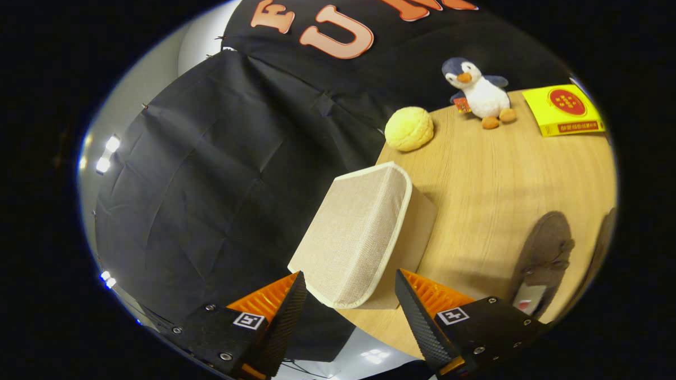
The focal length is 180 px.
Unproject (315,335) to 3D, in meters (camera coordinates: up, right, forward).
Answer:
(-1.035, -0.158, 0.801)

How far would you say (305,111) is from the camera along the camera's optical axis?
1062 millimetres

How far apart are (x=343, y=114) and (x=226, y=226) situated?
101.0 cm

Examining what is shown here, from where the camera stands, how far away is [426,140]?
0.523m

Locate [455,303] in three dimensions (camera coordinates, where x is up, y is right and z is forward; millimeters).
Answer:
(-76, 68, 72)

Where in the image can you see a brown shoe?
[541,259]

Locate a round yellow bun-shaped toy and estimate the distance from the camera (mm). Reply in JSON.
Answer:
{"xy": [409, 129], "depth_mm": 517}

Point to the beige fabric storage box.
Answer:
(355, 235)

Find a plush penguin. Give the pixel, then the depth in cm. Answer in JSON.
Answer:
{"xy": [479, 92], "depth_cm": 28.2}

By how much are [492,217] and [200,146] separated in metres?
1.159

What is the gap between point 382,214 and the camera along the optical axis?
0.258 meters

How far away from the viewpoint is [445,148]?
0.452 metres

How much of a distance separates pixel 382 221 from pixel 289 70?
1208mm

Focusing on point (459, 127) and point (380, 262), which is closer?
point (380, 262)

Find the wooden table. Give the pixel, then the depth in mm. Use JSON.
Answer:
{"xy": [488, 180], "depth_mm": 296}

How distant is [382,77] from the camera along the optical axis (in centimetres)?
72.9

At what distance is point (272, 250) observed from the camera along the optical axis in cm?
87.3

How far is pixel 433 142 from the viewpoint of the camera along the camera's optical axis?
506mm

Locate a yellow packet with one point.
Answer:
(567, 109)

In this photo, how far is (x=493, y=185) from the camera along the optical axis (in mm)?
280

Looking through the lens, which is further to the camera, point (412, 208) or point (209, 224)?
point (209, 224)

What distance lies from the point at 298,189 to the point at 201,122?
741 millimetres

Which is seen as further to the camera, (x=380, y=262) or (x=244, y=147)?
(x=244, y=147)
